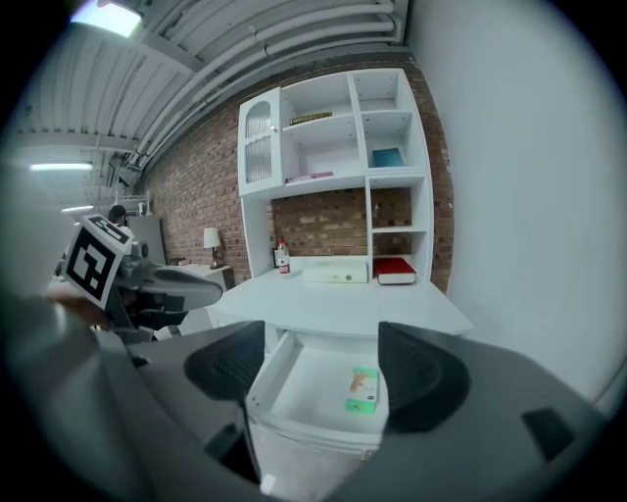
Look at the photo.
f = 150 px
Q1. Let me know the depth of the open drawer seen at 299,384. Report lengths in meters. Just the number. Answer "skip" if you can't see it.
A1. 0.327

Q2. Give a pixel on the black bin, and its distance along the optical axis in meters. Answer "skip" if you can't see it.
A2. skip

